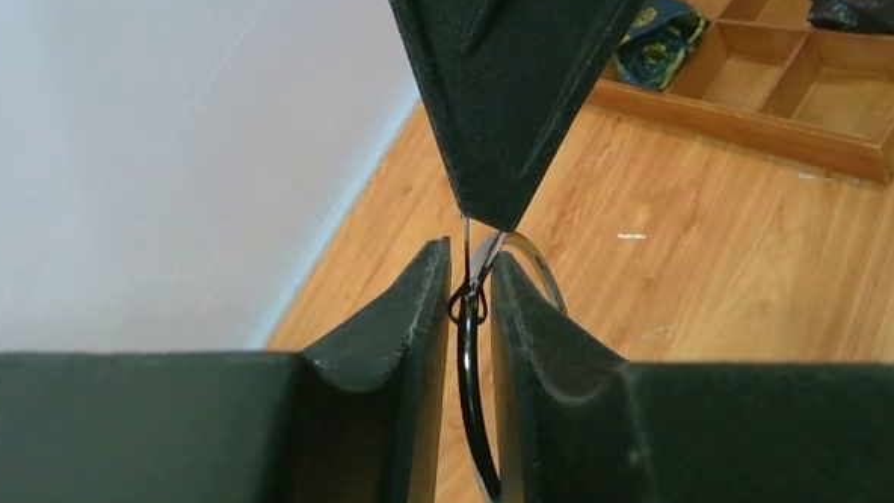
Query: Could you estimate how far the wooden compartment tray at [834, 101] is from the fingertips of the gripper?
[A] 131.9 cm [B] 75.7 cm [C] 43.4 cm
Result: C
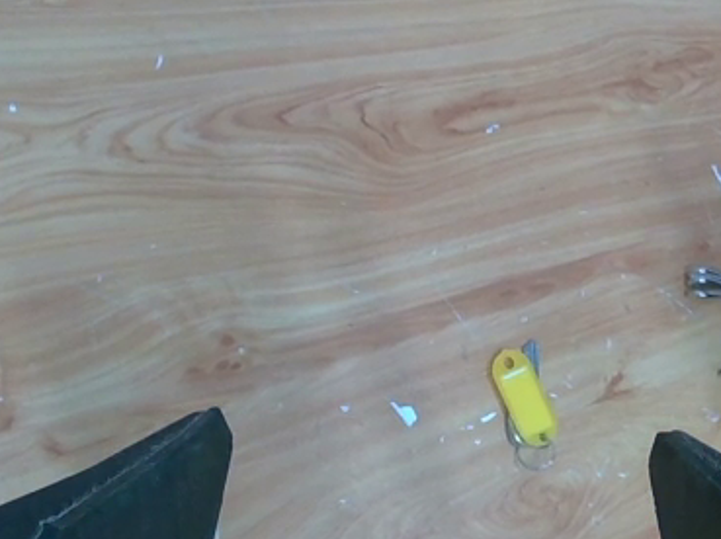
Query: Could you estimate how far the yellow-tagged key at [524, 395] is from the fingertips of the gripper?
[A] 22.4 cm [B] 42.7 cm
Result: A
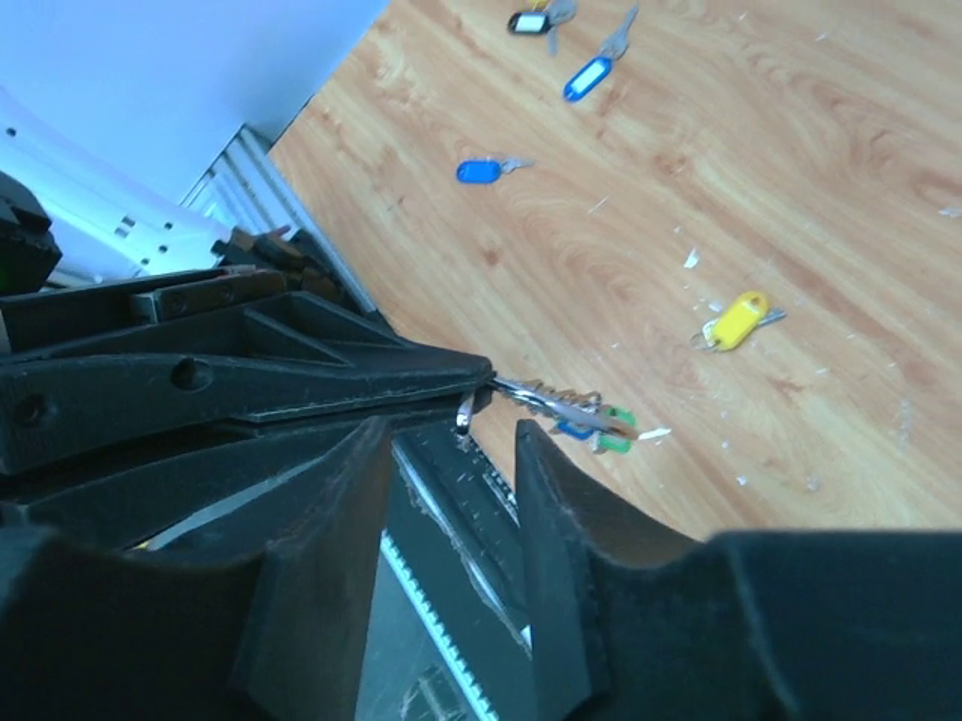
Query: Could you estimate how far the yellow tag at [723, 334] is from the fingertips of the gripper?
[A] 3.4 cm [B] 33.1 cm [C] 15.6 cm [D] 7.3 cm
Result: B
